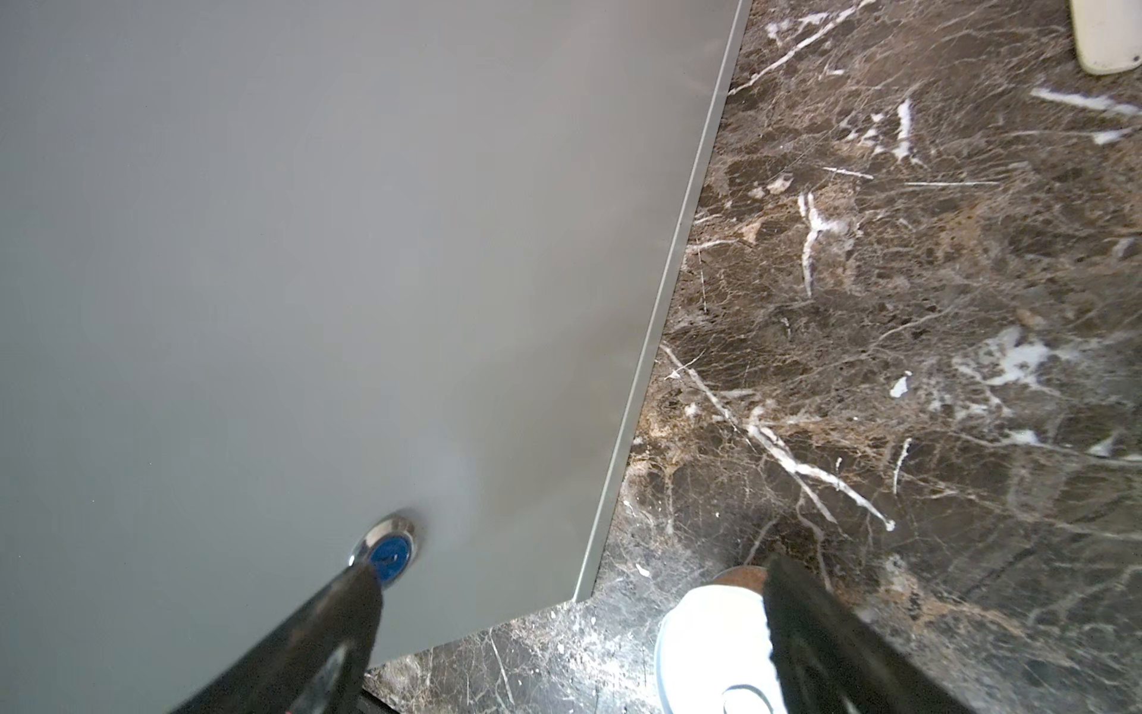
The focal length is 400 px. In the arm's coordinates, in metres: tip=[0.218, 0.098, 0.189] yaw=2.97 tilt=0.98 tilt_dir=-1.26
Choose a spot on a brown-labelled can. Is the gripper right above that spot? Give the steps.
Brown-labelled can: at (711, 649)
Where the gripper would land: (742, 541)
Error right in the picture ≈ -0.006 m
Error up in the picture ≈ -0.040 m
Picture right, in the arm's axes = (cos(yaw), sin(yaw)) = (cos(2.97), sin(2.97)) = (-0.985, 0.171)
Picture up, in the arm's axes = (-sin(yaw), cos(yaw)) = (-0.171, -0.985)
Move = error right · picture right + error up · picture up = -0.006 · (-0.985, 0.171) + (-0.040) · (-0.171, -0.985) = (0.013, 0.038) m
New position = tip + move = (0.218, 0.098) + (0.013, 0.038) = (0.231, 0.136) m
Distance to move = √(0.013² + 0.038²) = 0.040 m
Lined up (within 0.02 m)? 0.040 ≥ 0.02, so no
